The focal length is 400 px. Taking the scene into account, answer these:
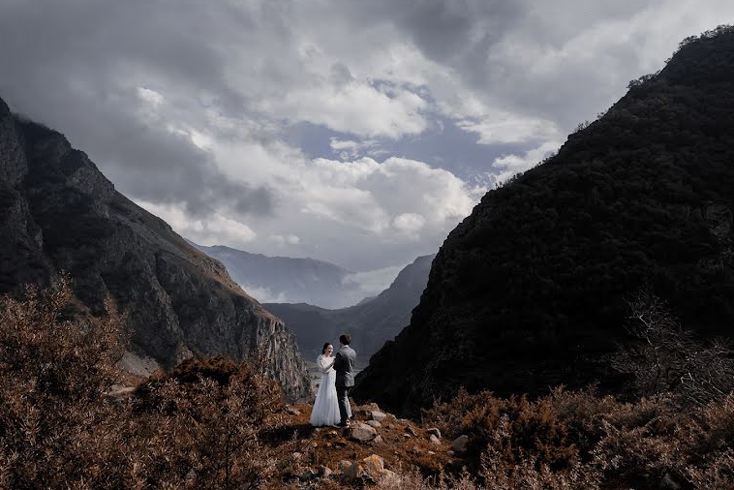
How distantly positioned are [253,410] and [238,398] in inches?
10.3

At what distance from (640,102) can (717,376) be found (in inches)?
1861

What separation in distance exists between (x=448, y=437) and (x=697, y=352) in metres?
11.6

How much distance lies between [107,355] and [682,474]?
29.3 feet

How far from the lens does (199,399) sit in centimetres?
512

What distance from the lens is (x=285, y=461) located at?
524cm

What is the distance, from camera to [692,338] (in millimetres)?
23673

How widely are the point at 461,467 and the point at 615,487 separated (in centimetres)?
264

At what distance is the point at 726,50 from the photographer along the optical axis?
55101mm

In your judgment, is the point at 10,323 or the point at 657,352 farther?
the point at 657,352

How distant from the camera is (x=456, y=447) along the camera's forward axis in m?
8.84

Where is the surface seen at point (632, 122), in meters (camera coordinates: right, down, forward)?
(30.72, -14.10, 45.06)

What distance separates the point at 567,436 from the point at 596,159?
39.7 meters

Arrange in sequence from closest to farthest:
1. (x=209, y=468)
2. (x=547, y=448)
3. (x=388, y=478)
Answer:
(x=209, y=468) → (x=388, y=478) → (x=547, y=448)

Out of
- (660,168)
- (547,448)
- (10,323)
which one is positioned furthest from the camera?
(660,168)

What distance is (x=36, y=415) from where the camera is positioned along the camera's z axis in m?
4.10

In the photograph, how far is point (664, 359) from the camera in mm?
13748

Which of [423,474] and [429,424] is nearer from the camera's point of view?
[423,474]

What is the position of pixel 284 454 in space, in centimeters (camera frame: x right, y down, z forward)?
(-120, 308, 594)

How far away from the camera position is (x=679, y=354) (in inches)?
694

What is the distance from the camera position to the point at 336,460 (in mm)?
7804

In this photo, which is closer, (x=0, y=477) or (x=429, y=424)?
(x=0, y=477)

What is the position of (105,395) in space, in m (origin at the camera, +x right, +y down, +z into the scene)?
(-3.16, 1.83, 5.00)
